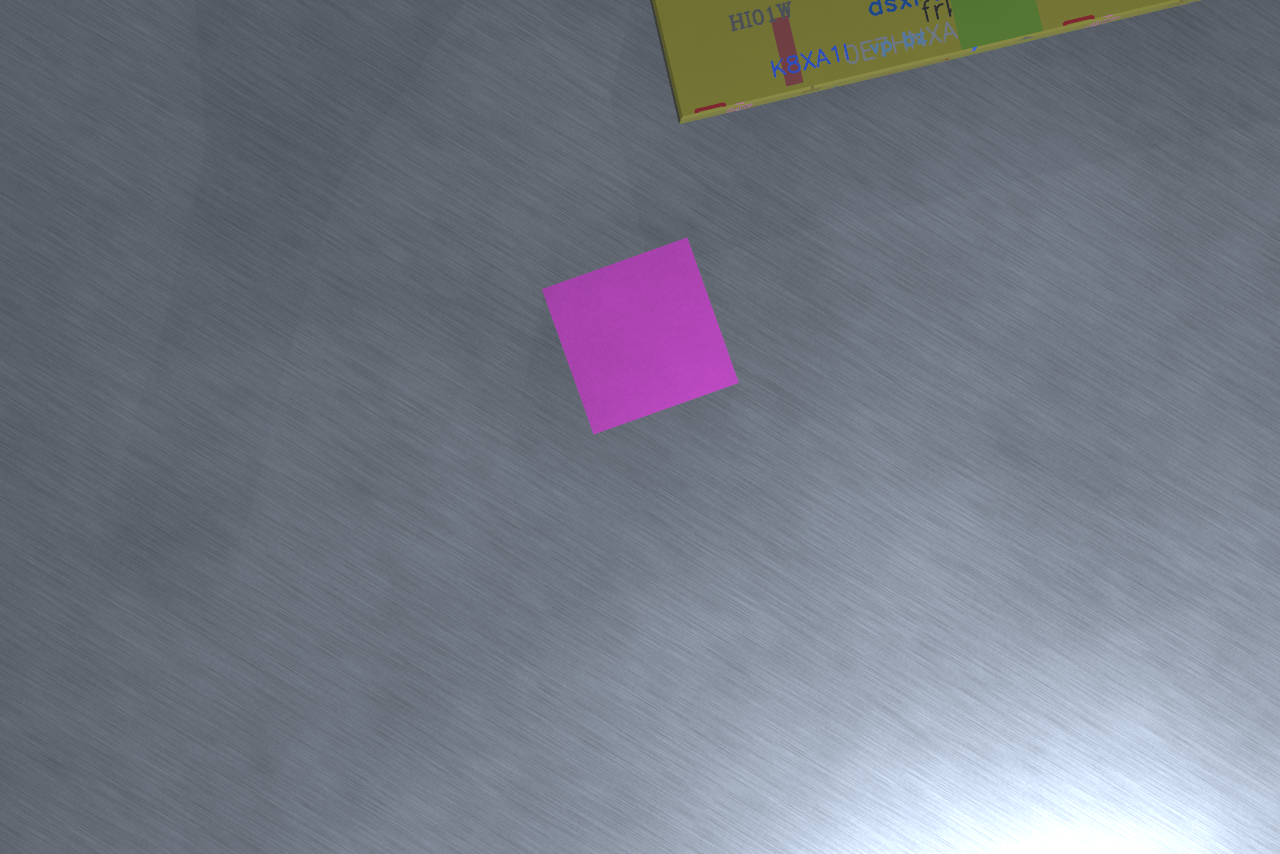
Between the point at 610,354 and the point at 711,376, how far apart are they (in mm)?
28

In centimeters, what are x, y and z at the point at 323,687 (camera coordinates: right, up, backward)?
(-8.9, -7.3, -108.4)

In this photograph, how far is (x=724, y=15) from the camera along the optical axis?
3.420ft

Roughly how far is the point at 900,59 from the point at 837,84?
22 millimetres

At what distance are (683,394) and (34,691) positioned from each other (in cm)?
20.5

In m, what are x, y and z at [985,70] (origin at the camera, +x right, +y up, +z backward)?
(0.096, 0.100, -1.077)

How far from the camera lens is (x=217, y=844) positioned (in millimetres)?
1086

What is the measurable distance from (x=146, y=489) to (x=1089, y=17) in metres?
0.292

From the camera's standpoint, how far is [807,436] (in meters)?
1.081

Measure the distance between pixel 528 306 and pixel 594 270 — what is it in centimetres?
4.7

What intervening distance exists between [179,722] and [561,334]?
0.160m

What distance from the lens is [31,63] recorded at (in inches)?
42.37

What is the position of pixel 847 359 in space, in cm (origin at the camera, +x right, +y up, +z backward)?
(5.8, 1.9, -108.0)

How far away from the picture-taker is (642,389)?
103.9cm

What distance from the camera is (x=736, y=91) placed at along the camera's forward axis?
3.423 ft

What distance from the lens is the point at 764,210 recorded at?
3.538 feet

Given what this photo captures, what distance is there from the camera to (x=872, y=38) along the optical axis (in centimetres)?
104.3

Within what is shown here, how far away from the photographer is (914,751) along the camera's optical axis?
3.559 feet
